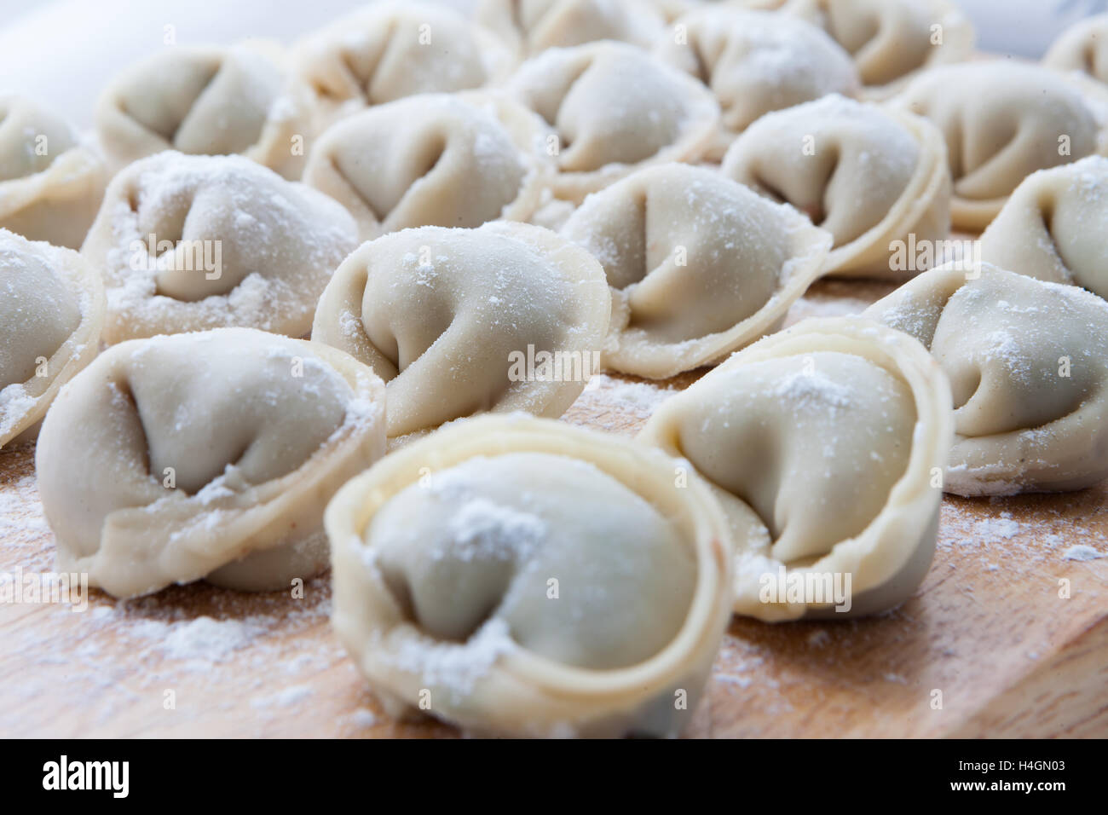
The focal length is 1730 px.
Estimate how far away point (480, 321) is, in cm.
23.9
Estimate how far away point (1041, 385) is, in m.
0.233
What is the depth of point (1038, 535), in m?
0.230
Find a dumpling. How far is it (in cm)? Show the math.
Location: (531, 582)
Edges: (331, 549), (727, 612)
Apparent size = √((727 − 331)² + (612 − 549)²) = 401 px
Physical size ≈ 4.3 cm
Distance from the camera = focal length × physical size / apparent size = 1730 × 4.3 / 401 = 18.6 cm
